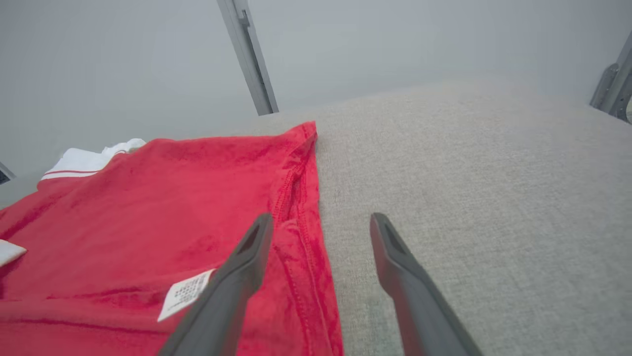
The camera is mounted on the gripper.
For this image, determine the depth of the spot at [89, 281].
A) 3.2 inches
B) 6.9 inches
B
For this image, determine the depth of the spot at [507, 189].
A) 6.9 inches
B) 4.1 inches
A
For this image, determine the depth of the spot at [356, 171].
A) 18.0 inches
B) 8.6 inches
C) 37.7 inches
B
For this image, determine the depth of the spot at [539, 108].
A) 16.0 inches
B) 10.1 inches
B
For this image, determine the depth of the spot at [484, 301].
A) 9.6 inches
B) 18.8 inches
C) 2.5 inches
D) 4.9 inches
D
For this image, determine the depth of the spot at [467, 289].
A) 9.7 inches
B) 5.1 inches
B
